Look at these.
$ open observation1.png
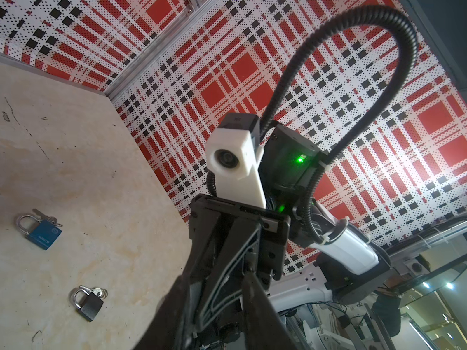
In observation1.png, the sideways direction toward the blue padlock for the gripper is left.
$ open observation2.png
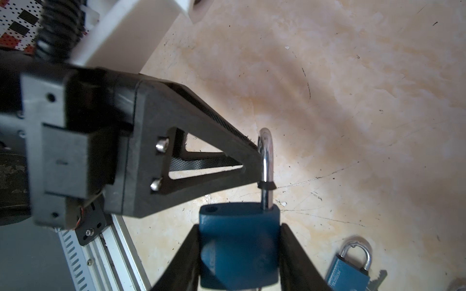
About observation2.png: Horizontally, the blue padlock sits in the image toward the right.
